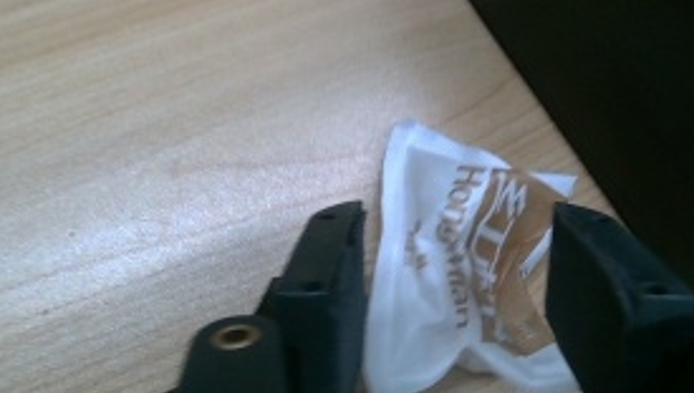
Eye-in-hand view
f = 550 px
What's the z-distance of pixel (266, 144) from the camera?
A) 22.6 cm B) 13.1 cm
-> B) 13.1 cm
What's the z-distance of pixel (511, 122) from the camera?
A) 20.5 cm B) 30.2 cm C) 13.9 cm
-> C) 13.9 cm
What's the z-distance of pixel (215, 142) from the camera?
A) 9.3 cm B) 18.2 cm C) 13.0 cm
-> C) 13.0 cm
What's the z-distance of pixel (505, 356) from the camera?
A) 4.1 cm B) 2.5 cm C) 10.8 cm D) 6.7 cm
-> C) 10.8 cm
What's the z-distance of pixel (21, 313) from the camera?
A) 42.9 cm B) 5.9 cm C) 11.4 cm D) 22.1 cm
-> C) 11.4 cm
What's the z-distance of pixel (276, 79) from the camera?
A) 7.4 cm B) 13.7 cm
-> B) 13.7 cm
